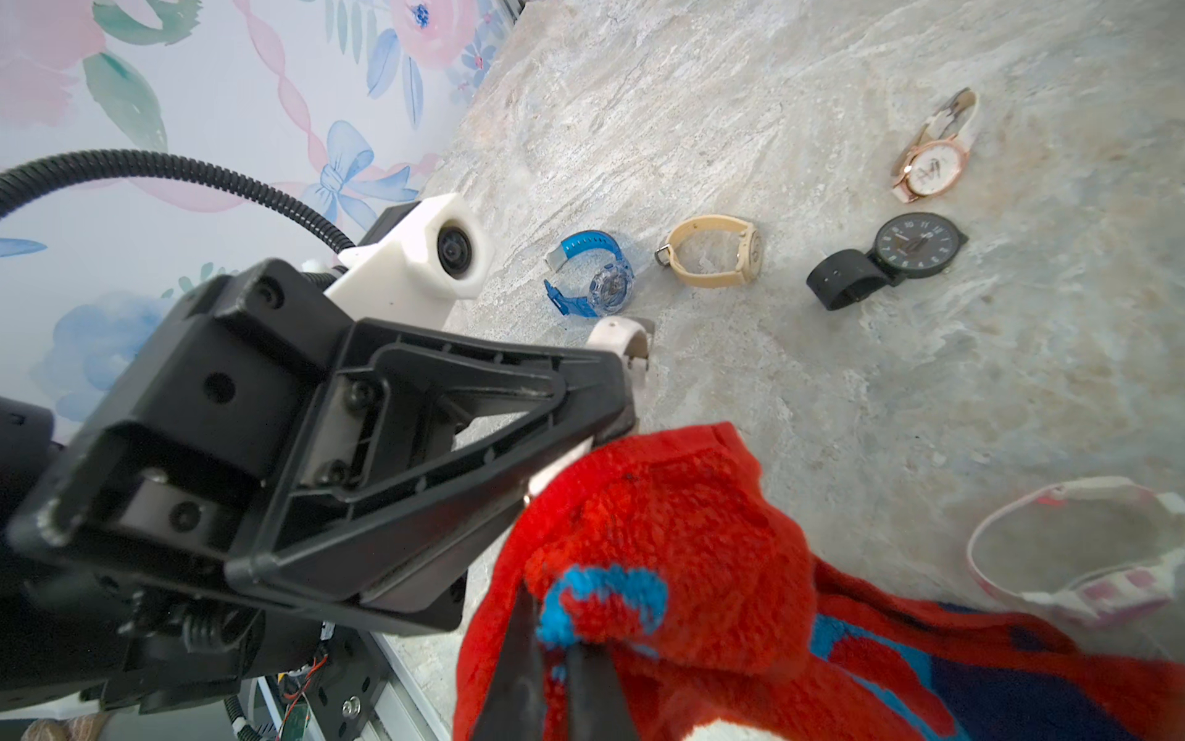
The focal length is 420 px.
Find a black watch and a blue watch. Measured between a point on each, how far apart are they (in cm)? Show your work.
Black watch: at (919, 240), depth: about 24.4 cm
Blue watch: at (611, 286), depth: about 32.4 cm
Gap across the image: about 17.4 cm
Depth gap = 32.4 - 24.4 = 8.0 cm
Total distance = sqrt(gap across the image^2 + depth gap^2) = sqrt(17.4^2 + 8.0^2) = 19.2 cm
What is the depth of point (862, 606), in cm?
19.7
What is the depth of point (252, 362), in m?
0.101
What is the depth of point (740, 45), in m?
0.382
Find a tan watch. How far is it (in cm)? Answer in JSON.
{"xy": [713, 222], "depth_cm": 31.2}
